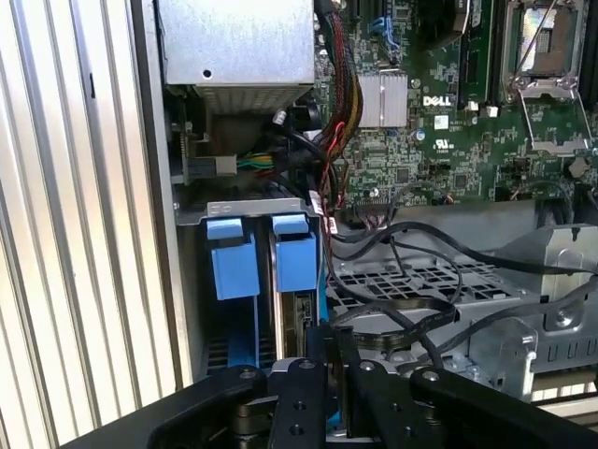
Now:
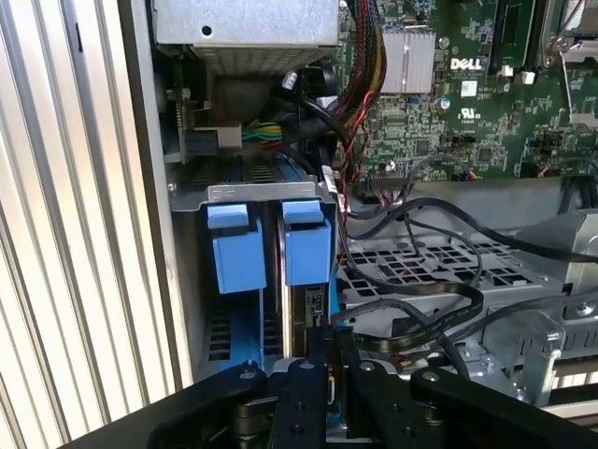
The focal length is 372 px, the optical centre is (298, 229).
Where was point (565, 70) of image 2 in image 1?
[524, 104]
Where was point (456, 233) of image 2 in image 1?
[439, 253]
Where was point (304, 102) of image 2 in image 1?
[291, 135]
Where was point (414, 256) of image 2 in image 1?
[401, 277]
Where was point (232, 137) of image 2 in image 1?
[228, 165]
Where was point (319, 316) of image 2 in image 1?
[308, 322]
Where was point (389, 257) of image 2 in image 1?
[377, 278]
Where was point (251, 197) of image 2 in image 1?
[245, 212]
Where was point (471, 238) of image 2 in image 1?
[455, 259]
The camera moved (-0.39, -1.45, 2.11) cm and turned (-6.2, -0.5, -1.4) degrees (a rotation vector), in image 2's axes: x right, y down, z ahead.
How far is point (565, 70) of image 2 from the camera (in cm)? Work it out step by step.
Match in image 1: (524, 104)
Lens distortion: small
With the camera's turn undone = (524, 104) rotated by (6.2, 0.5, 1.4) degrees = (542, 62)
Shift in x = 542 - 565 = -23 px
Pixels from centre = 542 - 298 = 244 px
Depth = (focal length × move right - pixels from centre × move ahead) / shift = (372 × (-0.39) - 244 × 2.11) / (-23) = (-145.08 - 514.84) / (-23) = -659.92 / (-23) = 28.7 cm
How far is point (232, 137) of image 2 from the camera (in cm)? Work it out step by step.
Match in image 1: (228, 165)
Lens distortion: small
With the camera's turn undone = (228, 165) rotated by (6.2, 0.5, 1.4) degrees = (232, 121)
Shift in y = 121 - 137 = -16 px
Pixels from centre = 121 - 229 = -108 px
Depth = (focal length × move down - pixels from centre × move ahead) / shift = (372 × (-1.45) - (-108) × 2.11) / (-16) = (-539.4 - (-227.88)) / (-16) = -311.52 / (-16) = 19.5 cm
